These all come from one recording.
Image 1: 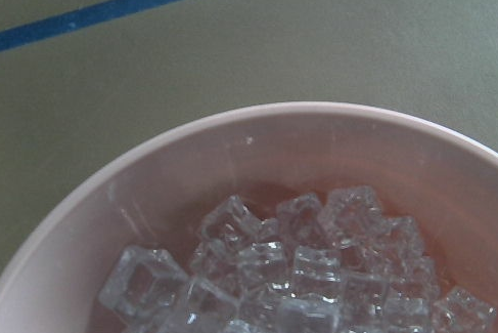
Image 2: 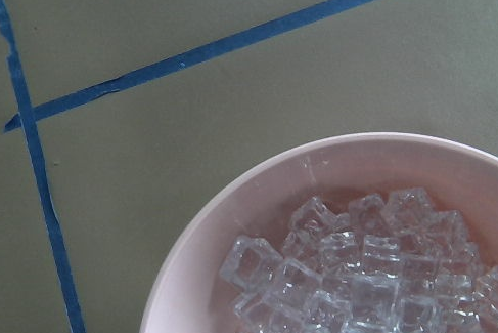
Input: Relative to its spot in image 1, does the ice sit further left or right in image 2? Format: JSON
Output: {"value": "right"}
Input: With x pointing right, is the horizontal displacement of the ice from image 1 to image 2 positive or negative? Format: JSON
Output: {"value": "positive"}
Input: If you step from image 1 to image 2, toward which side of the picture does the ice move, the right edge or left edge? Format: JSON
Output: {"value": "right edge"}
